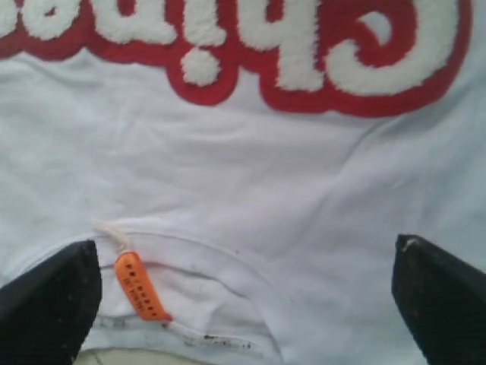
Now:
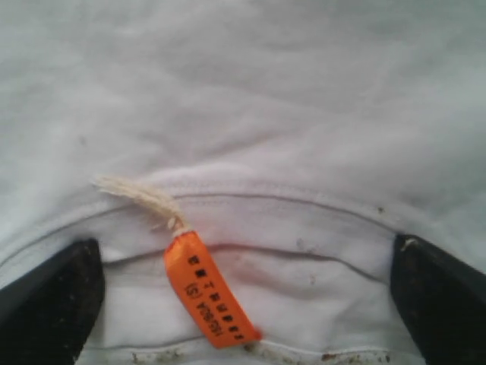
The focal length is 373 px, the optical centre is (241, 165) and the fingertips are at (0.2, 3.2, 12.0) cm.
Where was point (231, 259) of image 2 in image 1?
[158, 272]
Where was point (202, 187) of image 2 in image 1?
[141, 229]
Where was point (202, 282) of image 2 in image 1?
[133, 278]
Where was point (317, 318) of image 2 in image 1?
[203, 312]
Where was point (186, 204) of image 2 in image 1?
[134, 238]
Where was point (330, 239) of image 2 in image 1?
[210, 266]
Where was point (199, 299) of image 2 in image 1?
[131, 287]
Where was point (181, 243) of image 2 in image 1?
[123, 257]
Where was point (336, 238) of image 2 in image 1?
[213, 265]
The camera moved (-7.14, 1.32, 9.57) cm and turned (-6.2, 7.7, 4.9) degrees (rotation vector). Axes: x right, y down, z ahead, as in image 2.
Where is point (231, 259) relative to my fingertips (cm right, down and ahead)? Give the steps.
In image 1: (158, 272)
Lens distortion: small
Without the rotation = (158, 272) rotated by (6.2, -7.7, -4.9) degrees = (114, 242)
Parallax in x = 114 − 231 = -117 px
Pixels from centre = 114 − 241 = -127 px
Depth = (focal length × move right − pixels from centre × move ahead) / parallax = (373 × (-7.14) − (-127) × 9.57) / (-117) = (-2663.22 − (-1215.39)) / (-117) = -1447.83 / (-117) = 12.4 cm
Right of the camera = (x − centre x) × depth / focal length = (231 − 241) × 12.4 / 373 = -0.3 cm
Down from the camera = (y − centre y) × depth / focal length = (259 − 165) × 12.4 / 373 = 3.1 cm
From the fingertips = (right, down, depth) − fingertips = (-0.3, 3.1, 12.4) − (0.2, 3.2, 12.0) = (-0.5, -0.1, 0.4) cm
Between the fingers? yes
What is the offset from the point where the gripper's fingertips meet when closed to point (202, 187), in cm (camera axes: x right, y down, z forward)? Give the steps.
In image 1: (141, 229)
Lens distortion: small
Without the rotation = (141, 229) rotated by (6.2, -7.7, -4.9) degrees = (91, 201)
Parallax in x = 91 − 202 = -111 px
Pixels from centre = 91 − 241 = -150 px
Depth = (focal length × move right − pixels from centre × move ahead) / parallax = (373 × (-7.14) − (-150) × 9.57) / (-111) = (-2663.22 − (-1435.5)) / (-111) = -1227.72 / (-111) = 11.1 cm
Right of the camera = (x − centre x) × depth / focal length = (202 − 241) × 11.1 / 373 = -1.2 cm
Down from the camera = (y − centre y) × depth / focal length = (187 − 165) × 11.1 / 373 = 0.7 cm
From the fingertips = (right, down, depth) − fingertips = (-1.2, 0.7, 11.1) − (0.2, 3.2, 12.0) = (-1.4, -2.5, -0.9) cm
Between the fingers? no
